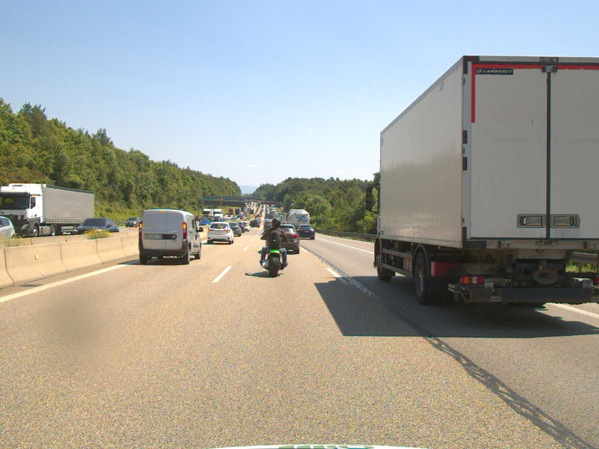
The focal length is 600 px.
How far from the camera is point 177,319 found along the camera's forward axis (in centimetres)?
953

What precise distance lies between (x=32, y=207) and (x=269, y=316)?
1548 inches

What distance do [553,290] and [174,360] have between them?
5.83m

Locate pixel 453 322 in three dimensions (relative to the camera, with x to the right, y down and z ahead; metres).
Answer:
(2.49, 1.51, 9.79)

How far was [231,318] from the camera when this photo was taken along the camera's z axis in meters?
9.74

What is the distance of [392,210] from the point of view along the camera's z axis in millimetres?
14953

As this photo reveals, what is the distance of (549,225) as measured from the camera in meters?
8.59

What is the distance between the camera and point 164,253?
20.4 m

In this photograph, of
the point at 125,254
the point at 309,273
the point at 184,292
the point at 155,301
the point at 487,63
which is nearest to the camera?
the point at 487,63

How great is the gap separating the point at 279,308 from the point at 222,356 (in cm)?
412

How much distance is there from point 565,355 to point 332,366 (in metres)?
3.04

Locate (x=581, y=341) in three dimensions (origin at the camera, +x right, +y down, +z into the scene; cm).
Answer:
(383, 152, 826)

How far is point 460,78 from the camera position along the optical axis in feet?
30.4

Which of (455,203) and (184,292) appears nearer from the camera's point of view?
(455,203)

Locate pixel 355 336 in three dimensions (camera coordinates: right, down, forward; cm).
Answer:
(78, 149, 840)

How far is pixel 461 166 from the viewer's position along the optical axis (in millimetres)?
9276

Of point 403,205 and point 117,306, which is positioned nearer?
point 117,306

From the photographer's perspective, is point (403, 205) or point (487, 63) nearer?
point (487, 63)

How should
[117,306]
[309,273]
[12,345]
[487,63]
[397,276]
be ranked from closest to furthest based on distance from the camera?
1. [12,345]
2. [487,63]
3. [117,306]
4. [397,276]
5. [309,273]

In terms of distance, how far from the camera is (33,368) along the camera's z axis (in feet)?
20.6

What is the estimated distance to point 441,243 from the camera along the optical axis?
1031 centimetres

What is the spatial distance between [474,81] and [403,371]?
426 centimetres

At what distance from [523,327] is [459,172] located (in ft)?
8.19
